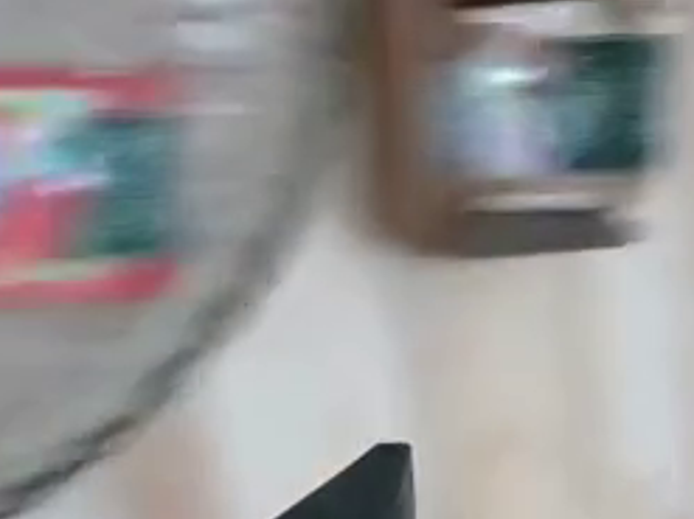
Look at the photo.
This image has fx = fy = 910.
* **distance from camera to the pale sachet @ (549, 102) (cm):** 27.4
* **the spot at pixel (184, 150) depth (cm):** 29.1
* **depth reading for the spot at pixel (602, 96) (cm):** 27.1
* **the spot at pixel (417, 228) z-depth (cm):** 28.0
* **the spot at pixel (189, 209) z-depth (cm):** 29.4
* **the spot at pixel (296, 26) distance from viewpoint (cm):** 29.9
